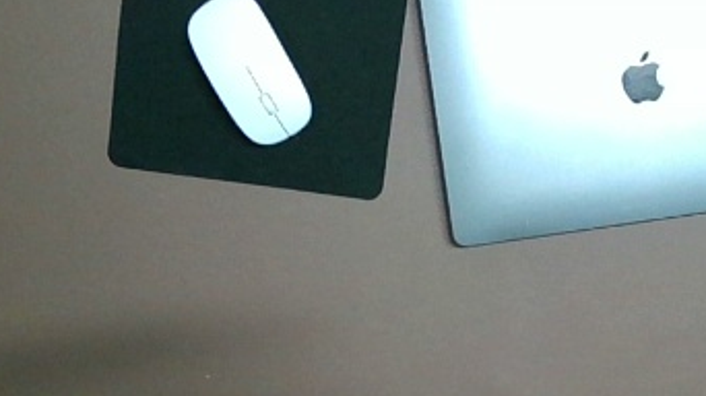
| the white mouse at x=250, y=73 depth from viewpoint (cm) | 57 |
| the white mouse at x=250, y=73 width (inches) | 2 |
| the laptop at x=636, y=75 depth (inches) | 23 |
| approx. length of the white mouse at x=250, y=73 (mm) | 111 |
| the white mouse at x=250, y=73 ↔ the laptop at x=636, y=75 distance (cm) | 28 |
